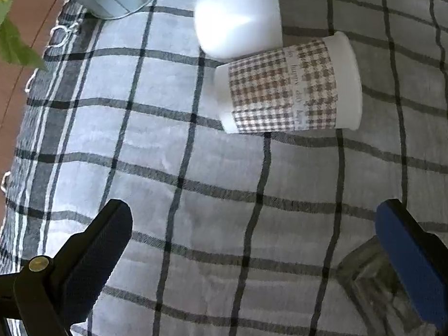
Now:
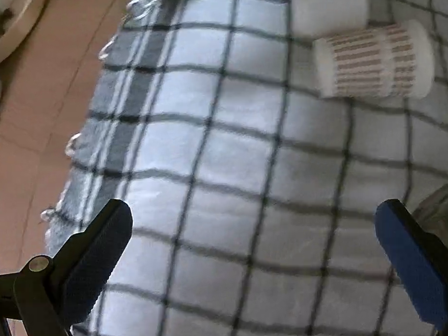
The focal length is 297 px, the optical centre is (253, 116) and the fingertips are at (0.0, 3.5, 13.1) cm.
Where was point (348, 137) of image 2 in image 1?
[262, 177]
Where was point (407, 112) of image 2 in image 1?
[340, 142]
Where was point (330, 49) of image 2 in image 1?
[227, 80]
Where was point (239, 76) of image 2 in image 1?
[145, 109]
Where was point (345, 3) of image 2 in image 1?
[254, 17]
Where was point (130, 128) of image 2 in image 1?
[48, 167]
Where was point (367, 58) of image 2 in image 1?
[273, 89]
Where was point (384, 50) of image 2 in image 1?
[294, 78]
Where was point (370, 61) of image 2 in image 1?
[276, 92]
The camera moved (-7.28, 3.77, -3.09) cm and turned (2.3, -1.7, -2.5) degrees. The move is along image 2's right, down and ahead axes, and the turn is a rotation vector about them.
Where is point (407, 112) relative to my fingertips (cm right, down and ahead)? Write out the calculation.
In image 1: (340, 142)
Lens distortion: too large to triangulate
Depth by eye ~ 26.0 cm
Right of the camera ~ 14.9 cm
Down from the camera ~ -0.5 cm
Offset = (right, down, depth) - fingertips = (14.9, -0.5, 26.0) - (0.0, 3.5, 13.1) = (14.9, -4.0, 12.9) cm
Is that point where the fingertips would close? no
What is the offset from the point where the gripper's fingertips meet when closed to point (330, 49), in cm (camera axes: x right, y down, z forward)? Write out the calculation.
In image 1: (227, 80)
Lens distortion: small
With the camera's turn undone = (227, 80) rotated by (-2.3, 1.7, 2.5) degrees = (237, 91)
Parallax in x = 237 - 330 = -93 px
Pixels from centre = 237 - 253 = -16 px
Depth = (focal length * move right - pixels from centre * move ahead) / parallax = (297 * (-7.28) - (-16) * (-3.09)) / (-93) = (-2162.16 - 49.44) / (-93) = -2211.6 / (-93) = 23.8 cm
Right of the camera ~ 6.5 cm
Down from the camera ~ -5.6 cm
Offset = (right, down, depth) - fingertips = (6.5, -5.6, 23.8) - (0.0, 3.5, 13.1) = (6.5, -9.1, 10.7) cm
Is that point where the fingertips would close? no
